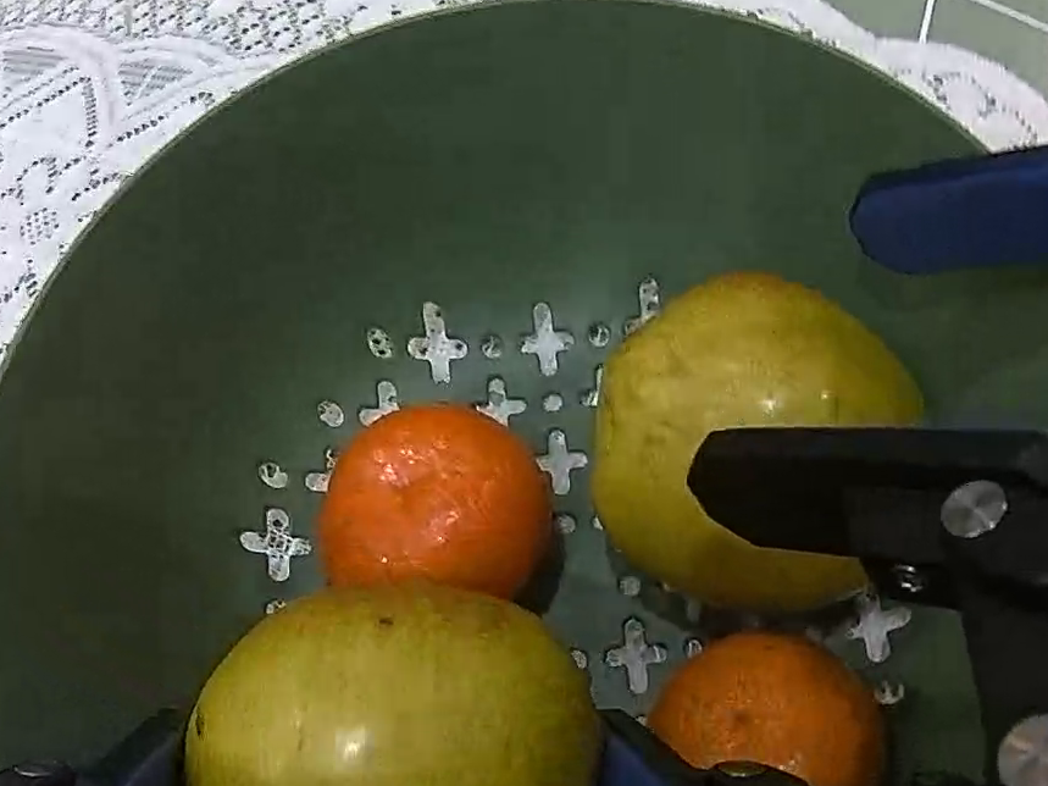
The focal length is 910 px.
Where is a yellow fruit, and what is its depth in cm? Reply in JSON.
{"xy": [391, 756], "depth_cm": 12.1}
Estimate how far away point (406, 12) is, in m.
0.285
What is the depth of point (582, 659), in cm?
19.6
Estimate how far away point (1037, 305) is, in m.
0.129
